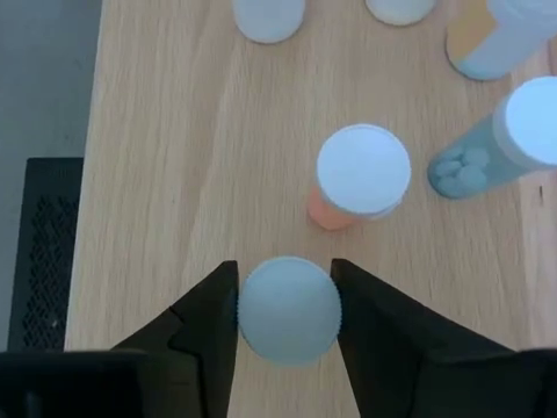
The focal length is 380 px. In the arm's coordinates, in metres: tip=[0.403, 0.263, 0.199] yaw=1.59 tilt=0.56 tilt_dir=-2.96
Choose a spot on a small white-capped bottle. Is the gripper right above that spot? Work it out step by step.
Small white-capped bottle: at (542, 131)
Where the gripper would land: (283, 278)
Gap right in the image ≈ 0.072 m
Gap up in the image ≈ 0.040 m
Image right, in the arm's axes = (cos(yaw), sin(yaw)) = (cos(1.59), sin(1.59)) = (-0.019, 1.000)
Image up, in the arm's axes = (-sin(yaw), cos(yaw)) = (-1.000, -0.019)
Move = gap right × image right + gap up × image up = 0.072 × (-0.019, 1.000) + 0.040 × (-1.000, -0.019) = (-0.041, 0.071) m
Goal = tip + move = (0.403, 0.263) + (-0.041, 0.071) = (0.362, 0.334) m
Distance to move = √((-0.041)² + 0.071²) = 0.082 m
Lined up (within 0.02 m)? 0.082 ≥ 0.02, so no
